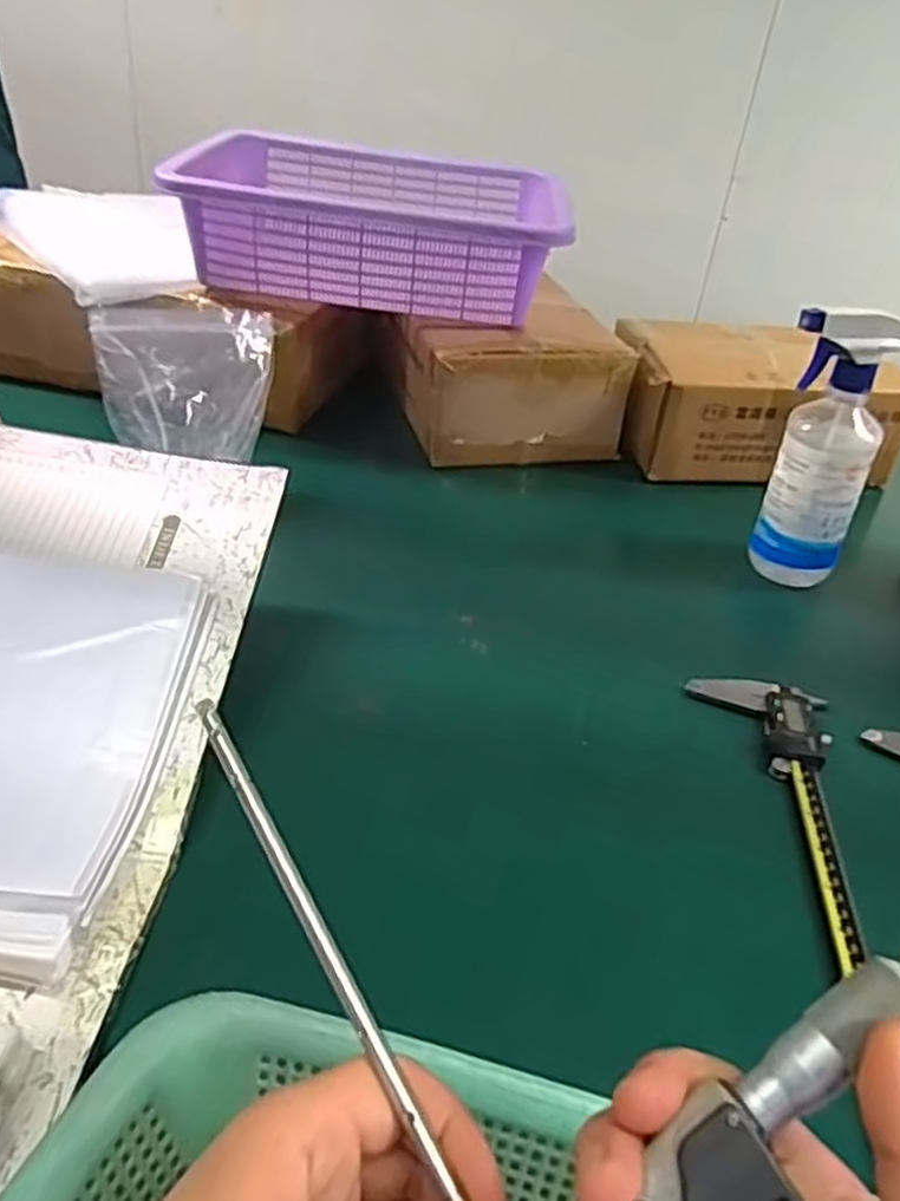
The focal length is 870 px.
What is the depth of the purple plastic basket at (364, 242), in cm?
91.2
